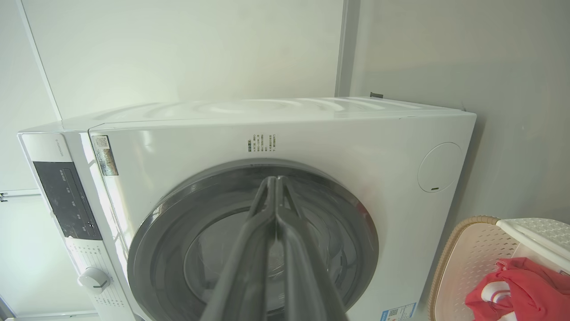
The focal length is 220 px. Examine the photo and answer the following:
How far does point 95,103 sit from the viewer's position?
88.1cm

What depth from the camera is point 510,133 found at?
401 millimetres

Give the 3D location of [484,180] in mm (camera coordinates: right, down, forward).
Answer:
(430, 6, 457)

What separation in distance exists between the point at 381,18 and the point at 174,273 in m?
1.024

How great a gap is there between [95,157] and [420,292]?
2.757ft

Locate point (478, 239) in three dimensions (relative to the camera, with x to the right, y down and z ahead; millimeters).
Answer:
(337, 108, 371)

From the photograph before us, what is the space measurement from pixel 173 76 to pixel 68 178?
67.3 centimetres

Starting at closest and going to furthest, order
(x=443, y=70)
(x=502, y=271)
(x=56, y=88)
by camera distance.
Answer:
(x=502, y=271), (x=443, y=70), (x=56, y=88)

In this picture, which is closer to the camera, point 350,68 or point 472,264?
point 472,264

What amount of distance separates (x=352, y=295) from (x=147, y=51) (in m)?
1.090

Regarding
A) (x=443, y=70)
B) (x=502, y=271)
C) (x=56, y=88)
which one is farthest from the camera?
(x=56, y=88)

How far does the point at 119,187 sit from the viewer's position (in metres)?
0.365

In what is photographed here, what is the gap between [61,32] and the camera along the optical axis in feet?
2.497

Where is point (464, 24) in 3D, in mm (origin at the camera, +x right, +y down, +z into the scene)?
(408, -348, 474)

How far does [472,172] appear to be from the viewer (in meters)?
0.485

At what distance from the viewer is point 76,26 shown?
76.2cm

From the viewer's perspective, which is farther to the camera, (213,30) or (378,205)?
(213,30)

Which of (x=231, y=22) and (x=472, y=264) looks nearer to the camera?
(x=472, y=264)

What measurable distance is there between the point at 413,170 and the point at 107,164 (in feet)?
1.870

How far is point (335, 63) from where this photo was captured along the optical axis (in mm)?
978

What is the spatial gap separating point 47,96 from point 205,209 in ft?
3.293

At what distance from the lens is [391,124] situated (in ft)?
1.346

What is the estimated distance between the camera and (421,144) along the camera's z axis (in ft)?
1.436
